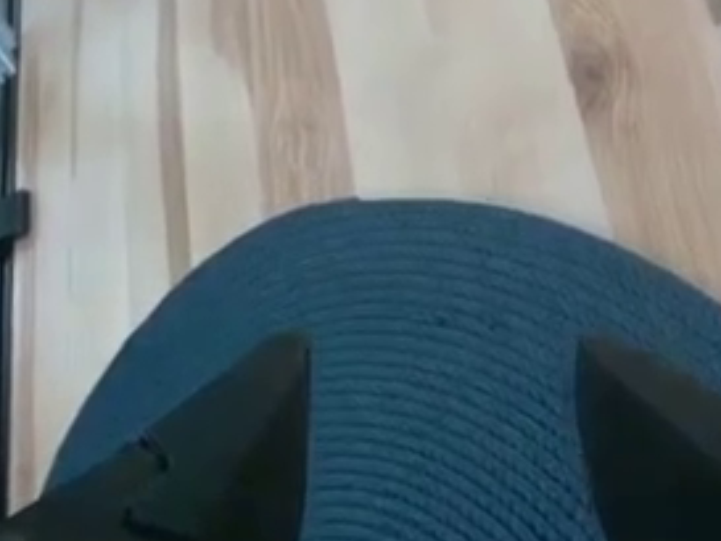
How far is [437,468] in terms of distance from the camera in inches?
10.31

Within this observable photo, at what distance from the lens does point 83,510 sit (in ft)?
0.21

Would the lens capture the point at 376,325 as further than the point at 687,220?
Yes

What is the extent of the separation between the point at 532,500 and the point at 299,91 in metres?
0.18

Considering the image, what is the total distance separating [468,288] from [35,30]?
35.5cm

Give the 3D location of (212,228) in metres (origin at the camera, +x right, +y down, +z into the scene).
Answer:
(-0.061, -0.018, 0.355)

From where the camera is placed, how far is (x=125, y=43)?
429mm

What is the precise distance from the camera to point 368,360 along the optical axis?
0.939 feet

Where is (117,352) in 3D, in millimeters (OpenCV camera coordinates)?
(-106, 35, 377)

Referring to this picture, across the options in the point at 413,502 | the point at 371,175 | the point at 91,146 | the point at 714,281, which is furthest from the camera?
the point at 91,146

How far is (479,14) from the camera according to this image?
0.936ft

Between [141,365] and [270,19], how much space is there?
0.16m

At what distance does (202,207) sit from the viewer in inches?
14.30

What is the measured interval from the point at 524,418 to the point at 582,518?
0.03 m

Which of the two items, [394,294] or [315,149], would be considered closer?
[394,294]

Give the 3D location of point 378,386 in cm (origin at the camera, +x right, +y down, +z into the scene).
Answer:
(0.6, 3.7, 28.2)

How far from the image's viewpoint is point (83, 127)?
44.0 cm

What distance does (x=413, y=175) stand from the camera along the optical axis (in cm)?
29.1

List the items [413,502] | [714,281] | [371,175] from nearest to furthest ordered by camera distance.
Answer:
[714,281] → [413,502] → [371,175]

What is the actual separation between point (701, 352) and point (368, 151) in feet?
0.45

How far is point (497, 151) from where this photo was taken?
10.66 inches

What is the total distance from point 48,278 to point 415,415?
0.790ft

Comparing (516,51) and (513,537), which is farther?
(516,51)
